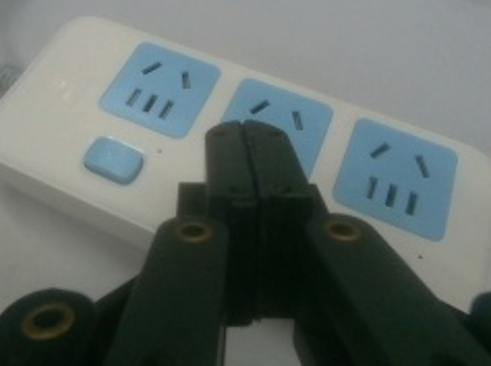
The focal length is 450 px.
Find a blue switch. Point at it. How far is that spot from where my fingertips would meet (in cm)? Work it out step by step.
Where the fingertips would meet: at (237, 154), depth ≈ 11.2 cm
Blue switch: at (112, 160), depth ≈ 14.4 cm
Ahead = object depth - fingertip depth = 14.4 - 11.2 = 3.2 cm
Right of the fingertips ≈ -3.7 cm
Down from the fingertips ≈ 0.4 cm
Total distance = sqrt(ahead^2 + right^2 + down^2) = sqrt(3.2^2 + (-3.7)^2 + 0.4^2) = 4.9 cm
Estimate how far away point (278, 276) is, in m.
0.081
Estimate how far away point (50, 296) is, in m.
0.061
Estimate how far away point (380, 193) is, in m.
0.140
